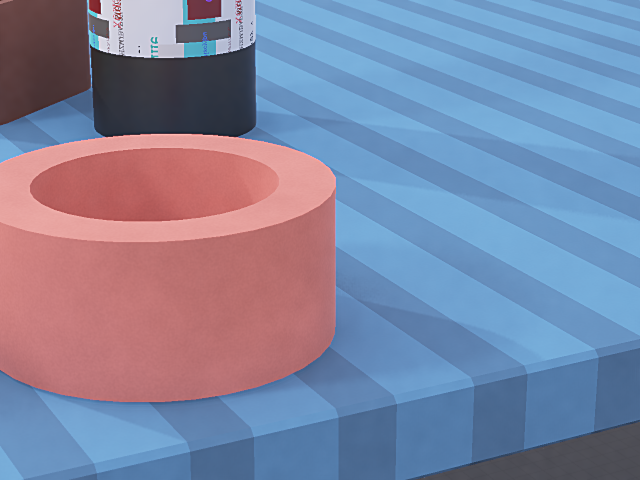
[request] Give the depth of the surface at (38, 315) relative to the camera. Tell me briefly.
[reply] The distance between the lens and the surface at (38, 315) is 43.5 centimetres.
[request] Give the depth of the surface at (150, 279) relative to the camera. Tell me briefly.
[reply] The distance between the lens and the surface at (150, 279) is 42.3 centimetres.
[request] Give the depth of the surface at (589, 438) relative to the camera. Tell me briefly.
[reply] The distance between the lens and the surface at (589, 438) is 196.9 centimetres.
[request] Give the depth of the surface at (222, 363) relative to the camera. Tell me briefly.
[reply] The distance between the lens and the surface at (222, 363) is 43.6 centimetres.
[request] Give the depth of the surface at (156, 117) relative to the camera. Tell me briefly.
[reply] The distance between the lens and the surface at (156, 117) is 68.3 centimetres.
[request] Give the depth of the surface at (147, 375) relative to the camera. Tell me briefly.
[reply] The distance between the lens and the surface at (147, 375) is 43.2 centimetres.
